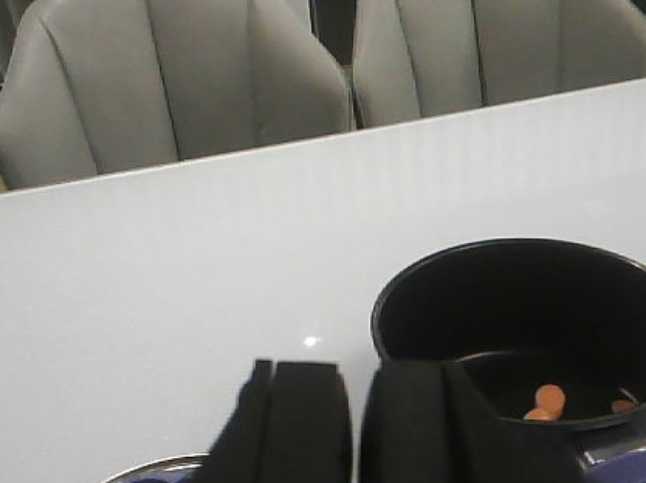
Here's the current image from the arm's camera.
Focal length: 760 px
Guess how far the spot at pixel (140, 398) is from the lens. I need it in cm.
Roughly 52.3 cm

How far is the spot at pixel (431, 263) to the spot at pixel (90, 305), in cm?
Roughly 30.8 cm

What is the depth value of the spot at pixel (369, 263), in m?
Roughly 0.648 m

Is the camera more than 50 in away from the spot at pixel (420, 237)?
Nope

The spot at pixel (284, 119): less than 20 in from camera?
Nope

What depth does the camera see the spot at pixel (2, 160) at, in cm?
Roughly 99.7 cm

